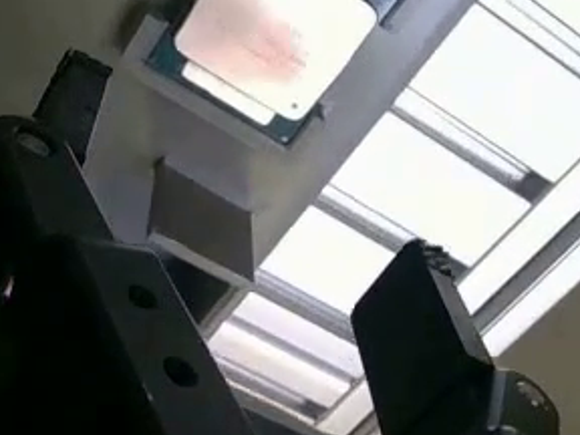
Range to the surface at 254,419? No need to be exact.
87 mm
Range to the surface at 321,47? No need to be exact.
209 mm
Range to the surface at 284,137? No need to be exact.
227 mm
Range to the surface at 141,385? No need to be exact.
71 mm
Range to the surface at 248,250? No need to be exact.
230 mm
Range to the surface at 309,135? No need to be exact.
227 mm
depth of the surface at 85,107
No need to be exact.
125 mm
